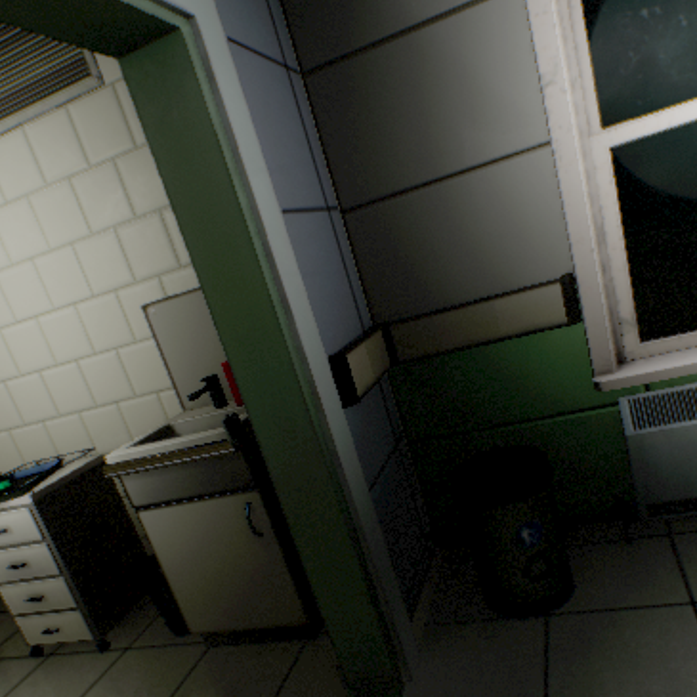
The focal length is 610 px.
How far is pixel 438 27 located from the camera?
2.33 meters

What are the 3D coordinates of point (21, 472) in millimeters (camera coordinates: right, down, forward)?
(-1690, 666, 3187)

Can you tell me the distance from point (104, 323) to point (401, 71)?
1733mm

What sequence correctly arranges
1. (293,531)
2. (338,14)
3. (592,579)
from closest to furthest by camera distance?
(293,531), (592,579), (338,14)

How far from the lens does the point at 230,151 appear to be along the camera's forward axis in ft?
5.79

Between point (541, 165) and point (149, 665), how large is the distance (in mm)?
2636

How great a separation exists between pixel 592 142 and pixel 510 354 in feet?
2.65

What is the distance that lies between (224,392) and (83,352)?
77 cm

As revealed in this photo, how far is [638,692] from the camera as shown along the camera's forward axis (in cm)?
164

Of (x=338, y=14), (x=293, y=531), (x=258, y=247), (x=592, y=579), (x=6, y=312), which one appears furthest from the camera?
(x=6, y=312)

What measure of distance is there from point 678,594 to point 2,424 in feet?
11.0

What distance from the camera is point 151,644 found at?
2.79 meters

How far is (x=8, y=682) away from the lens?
2.84 meters

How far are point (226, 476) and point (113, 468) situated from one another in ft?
1.51

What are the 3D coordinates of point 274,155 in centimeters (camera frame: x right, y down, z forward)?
(-23, -59, 209)

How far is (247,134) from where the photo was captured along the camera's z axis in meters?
1.84

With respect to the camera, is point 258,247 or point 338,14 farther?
point 338,14

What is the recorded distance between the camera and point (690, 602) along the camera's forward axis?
196cm

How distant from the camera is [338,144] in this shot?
8.25 ft

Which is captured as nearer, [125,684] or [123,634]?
[125,684]

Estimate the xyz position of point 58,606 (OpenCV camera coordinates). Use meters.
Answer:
(-1.40, 1.25, 2.83)

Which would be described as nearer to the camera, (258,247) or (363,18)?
(258,247)

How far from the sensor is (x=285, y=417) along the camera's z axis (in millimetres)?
1841
